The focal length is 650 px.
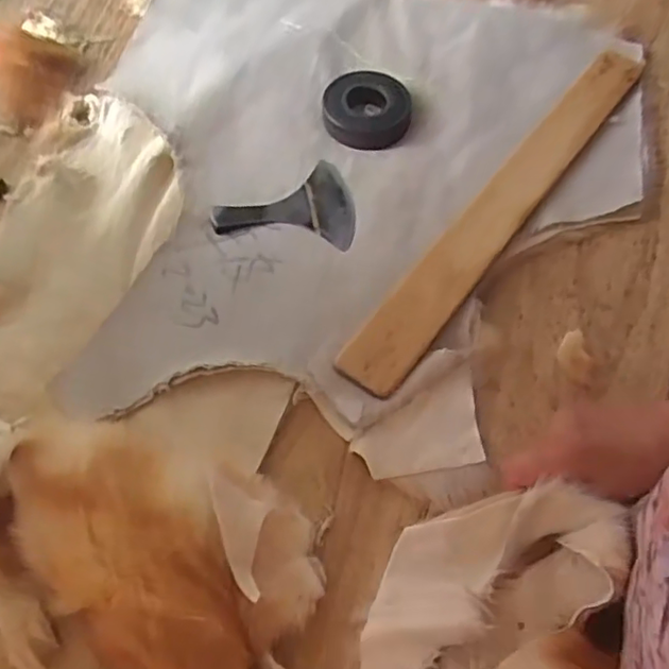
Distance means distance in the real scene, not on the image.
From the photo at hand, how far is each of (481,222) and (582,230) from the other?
0.10m

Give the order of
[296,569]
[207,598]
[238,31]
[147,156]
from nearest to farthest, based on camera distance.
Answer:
[207,598], [296,569], [147,156], [238,31]

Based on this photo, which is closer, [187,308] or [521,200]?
[187,308]

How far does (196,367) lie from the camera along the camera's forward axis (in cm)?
50.4

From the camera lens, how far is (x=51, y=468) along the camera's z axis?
42.1cm

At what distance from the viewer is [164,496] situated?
42.2 cm

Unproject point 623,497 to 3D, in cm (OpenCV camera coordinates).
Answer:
(19.6, 11.1, 43.1)

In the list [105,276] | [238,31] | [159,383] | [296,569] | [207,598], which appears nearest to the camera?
[207,598]

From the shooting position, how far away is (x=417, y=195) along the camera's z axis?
2.072 ft

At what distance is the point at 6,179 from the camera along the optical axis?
2.046 feet

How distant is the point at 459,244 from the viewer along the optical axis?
1.912 feet

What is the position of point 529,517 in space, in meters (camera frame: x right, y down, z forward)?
(0.133, 0.125, 0.433)

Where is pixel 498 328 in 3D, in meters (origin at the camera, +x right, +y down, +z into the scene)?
(0.141, -0.005, 0.557)

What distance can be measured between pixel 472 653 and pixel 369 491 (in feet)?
0.43

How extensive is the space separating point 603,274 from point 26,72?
57.3 cm

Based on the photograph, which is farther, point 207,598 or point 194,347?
point 194,347

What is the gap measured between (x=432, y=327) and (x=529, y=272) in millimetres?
122

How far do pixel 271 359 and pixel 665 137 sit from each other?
480 mm

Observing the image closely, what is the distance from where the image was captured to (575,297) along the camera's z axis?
57.8cm

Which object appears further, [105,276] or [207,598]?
[105,276]

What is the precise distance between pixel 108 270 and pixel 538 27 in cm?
54.4

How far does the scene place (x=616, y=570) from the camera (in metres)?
0.39

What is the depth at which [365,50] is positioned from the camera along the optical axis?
27.23 inches
